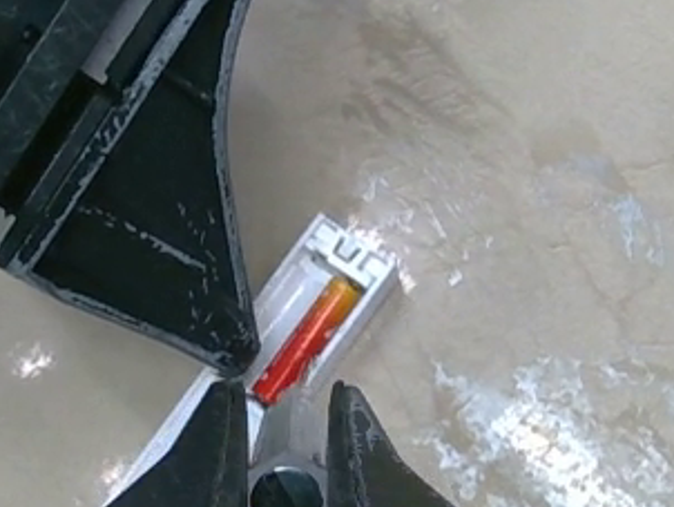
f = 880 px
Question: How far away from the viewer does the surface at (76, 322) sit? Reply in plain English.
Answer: It's roughly 29.4 centimeters from the lens.

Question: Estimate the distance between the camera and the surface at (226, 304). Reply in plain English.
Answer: 24.4 centimeters or so.

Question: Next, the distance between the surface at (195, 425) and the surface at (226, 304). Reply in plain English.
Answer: roughly 12.5 centimeters

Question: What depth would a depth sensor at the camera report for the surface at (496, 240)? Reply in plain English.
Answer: Its depth is about 28.4 centimeters.

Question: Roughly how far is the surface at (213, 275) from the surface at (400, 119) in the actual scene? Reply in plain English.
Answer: Somewhere around 9.6 centimeters.

